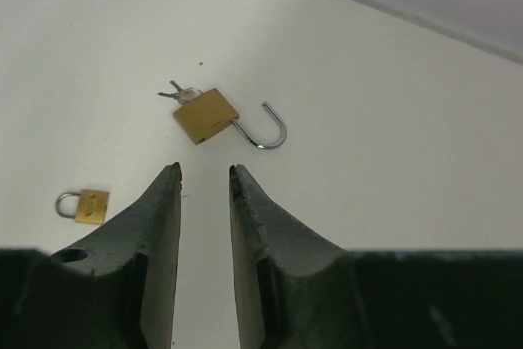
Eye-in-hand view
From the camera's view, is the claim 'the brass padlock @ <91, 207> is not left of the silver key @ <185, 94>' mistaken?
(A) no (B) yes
B
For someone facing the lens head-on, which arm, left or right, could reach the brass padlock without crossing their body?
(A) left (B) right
B
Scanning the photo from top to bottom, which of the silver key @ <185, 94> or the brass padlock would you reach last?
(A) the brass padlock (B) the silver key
A
